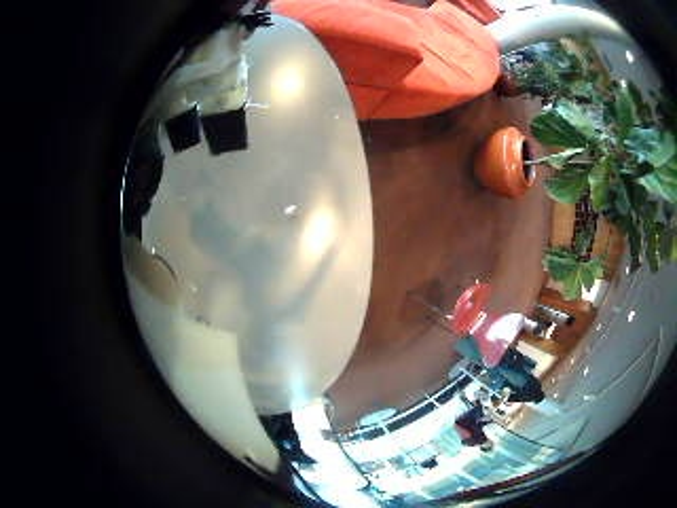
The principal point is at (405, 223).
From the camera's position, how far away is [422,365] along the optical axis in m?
1.56

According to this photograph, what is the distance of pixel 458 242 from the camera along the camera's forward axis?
1.50m

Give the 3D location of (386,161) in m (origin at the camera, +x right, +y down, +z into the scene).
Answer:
(-0.135, -0.411, 1.010)

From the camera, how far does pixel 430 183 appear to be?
122.2 centimetres

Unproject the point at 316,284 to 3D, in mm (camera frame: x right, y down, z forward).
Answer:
(-120, 81, 185)

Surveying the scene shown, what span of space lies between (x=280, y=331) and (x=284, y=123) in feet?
0.90

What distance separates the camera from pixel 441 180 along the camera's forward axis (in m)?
1.28

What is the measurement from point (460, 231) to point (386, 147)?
1.02 metres

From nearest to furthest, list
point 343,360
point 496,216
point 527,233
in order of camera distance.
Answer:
point 343,360 < point 496,216 < point 527,233

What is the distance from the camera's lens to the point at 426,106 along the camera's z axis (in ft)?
2.83

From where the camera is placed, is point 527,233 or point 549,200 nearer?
point 527,233

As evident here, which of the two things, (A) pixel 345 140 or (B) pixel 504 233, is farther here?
(B) pixel 504 233

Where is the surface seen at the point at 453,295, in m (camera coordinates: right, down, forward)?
(0.516, 0.780, 1.598)

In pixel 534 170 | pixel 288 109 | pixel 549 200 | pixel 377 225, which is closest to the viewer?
pixel 288 109

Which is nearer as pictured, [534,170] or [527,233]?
[534,170]

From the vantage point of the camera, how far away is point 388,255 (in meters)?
1.11

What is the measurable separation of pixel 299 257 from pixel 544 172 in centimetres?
481.3

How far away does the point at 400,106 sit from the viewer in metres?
0.78

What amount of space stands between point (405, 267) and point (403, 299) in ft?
0.95

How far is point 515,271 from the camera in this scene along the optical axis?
2607 millimetres

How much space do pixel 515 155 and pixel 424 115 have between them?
2.507 ft

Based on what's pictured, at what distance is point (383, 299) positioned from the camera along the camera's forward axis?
1143 millimetres

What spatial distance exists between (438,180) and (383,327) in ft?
4.28
